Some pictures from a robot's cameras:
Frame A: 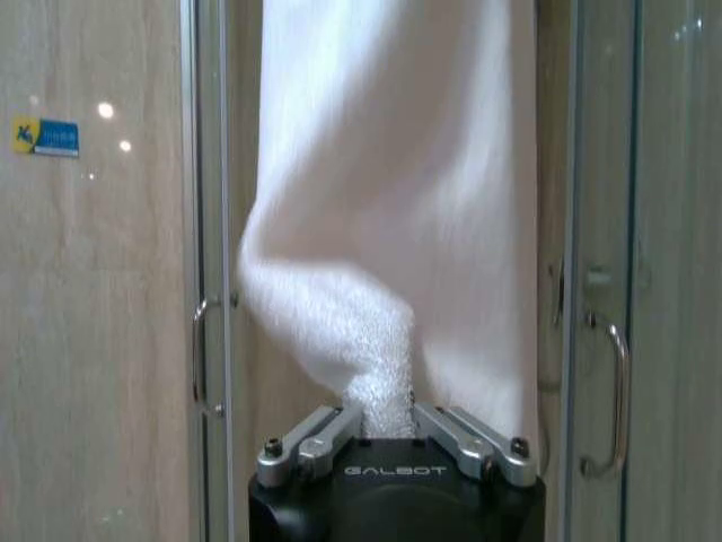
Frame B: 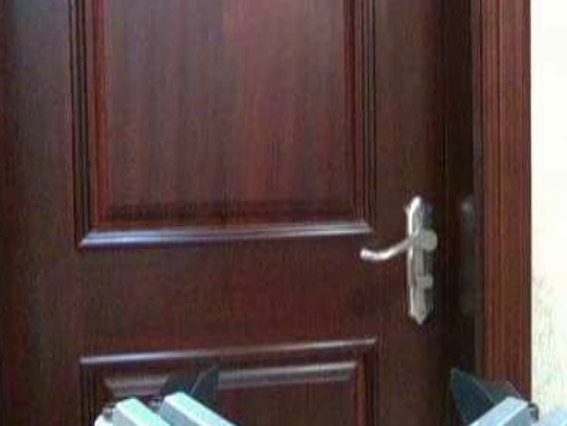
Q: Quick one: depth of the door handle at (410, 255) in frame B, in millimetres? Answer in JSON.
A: {"value_mm": 749}
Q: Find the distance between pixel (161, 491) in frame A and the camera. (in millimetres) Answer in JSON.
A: {"value_mm": 972}
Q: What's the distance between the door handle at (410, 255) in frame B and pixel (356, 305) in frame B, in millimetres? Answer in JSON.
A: {"value_mm": 102}
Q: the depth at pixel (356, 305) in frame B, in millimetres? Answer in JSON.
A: {"value_mm": 755}
